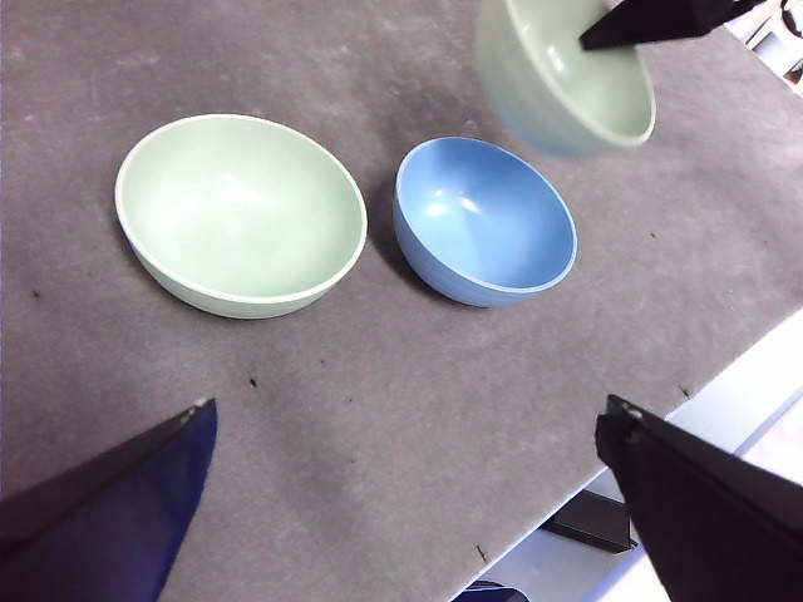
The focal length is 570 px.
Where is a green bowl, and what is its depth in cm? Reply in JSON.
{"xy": [241, 212], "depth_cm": 37.7}
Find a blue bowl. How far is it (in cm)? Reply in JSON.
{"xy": [486, 221], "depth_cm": 45.2}
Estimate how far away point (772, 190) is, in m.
0.665
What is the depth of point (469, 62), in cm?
58.9
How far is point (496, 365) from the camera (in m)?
0.393
